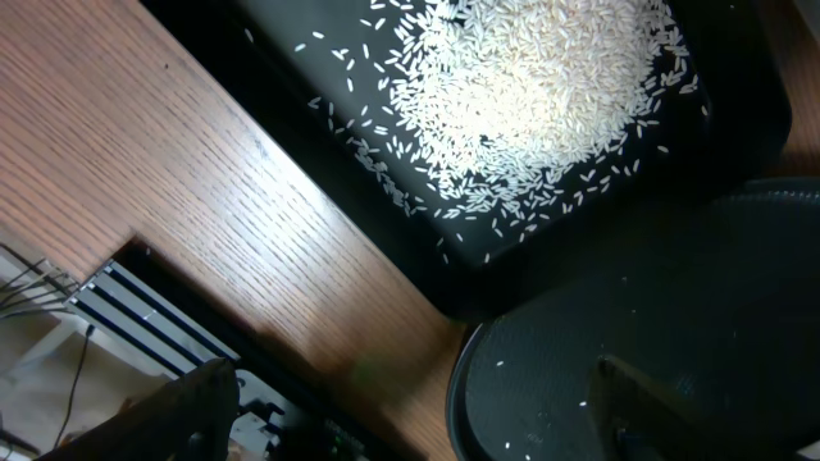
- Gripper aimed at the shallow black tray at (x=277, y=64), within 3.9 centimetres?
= nope
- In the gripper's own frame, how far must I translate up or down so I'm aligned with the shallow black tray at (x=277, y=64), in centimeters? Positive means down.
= -5.7
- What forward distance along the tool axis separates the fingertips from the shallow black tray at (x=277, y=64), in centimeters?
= 15.7
